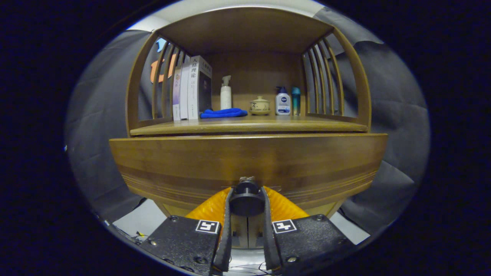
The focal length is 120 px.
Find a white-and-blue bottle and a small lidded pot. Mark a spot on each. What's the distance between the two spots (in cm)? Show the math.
White-and-blue bottle: at (282, 101), depth ≈ 46.8 cm
Small lidded pot: at (259, 104), depth ≈ 43.6 cm
Difference in the image plane ≈ 10.2 cm
Depth difference = 46.8 − 43.6 = 3.2 cm
Straight-line distance = √(difference in the image plane² + depth difference²) = √(10.2² + 3.2²) = 10.7 cm
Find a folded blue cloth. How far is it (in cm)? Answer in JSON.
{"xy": [224, 112], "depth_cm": 38.1}
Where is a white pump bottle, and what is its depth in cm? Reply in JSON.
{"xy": [226, 94], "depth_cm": 45.4}
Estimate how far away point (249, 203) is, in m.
0.10
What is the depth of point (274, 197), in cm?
11.7
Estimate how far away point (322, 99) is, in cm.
35.4
